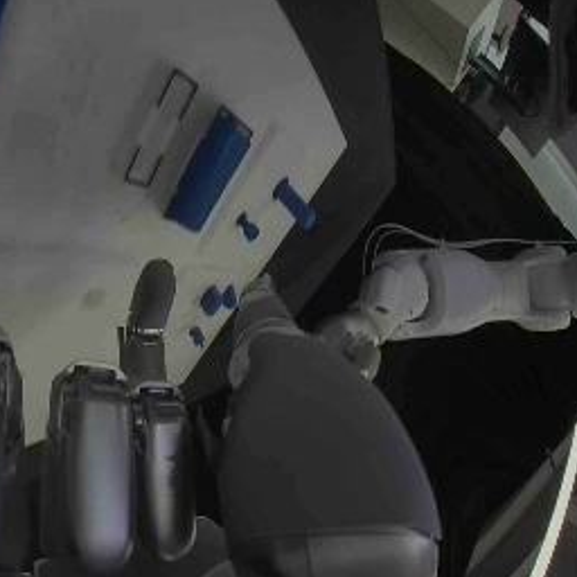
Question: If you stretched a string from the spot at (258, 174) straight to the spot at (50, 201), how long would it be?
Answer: 17.0 centimeters

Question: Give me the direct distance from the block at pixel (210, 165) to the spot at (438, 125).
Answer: 152.5 centimeters

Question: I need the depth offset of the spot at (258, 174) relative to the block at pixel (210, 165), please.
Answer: 8.2 centimeters

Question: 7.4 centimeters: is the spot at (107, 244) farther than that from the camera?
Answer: Yes

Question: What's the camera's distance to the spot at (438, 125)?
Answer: 135.9 centimeters

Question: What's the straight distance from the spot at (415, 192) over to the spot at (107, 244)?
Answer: 141.4 centimeters

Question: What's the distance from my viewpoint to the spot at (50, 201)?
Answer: 12.3 centimeters

